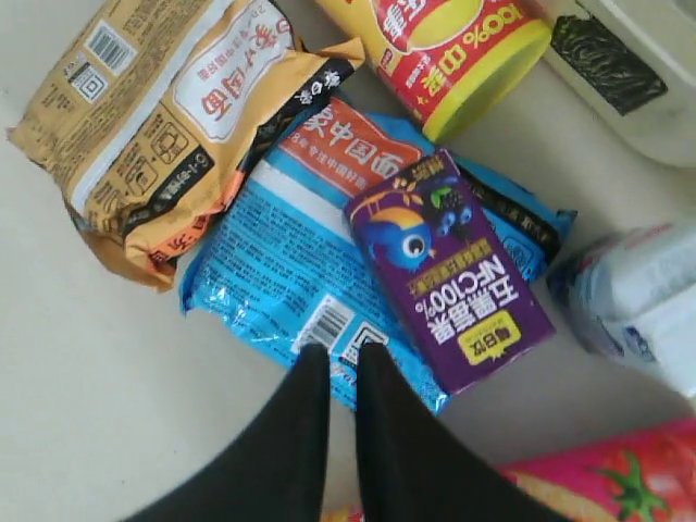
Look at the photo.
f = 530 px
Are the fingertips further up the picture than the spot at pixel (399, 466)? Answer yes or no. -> Yes.
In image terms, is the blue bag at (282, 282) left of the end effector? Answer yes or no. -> Yes
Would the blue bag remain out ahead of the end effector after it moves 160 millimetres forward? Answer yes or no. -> No
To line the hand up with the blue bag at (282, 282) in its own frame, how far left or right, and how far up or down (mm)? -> The gripper should go 28 millimetres to the left and 34 millimetres down.
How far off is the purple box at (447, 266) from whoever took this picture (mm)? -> The purple box sits about 214 millimetres away.
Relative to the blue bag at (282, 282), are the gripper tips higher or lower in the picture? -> The gripper tips are lower in the picture.
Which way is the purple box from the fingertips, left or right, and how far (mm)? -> About 42 millimetres to the right, I think.
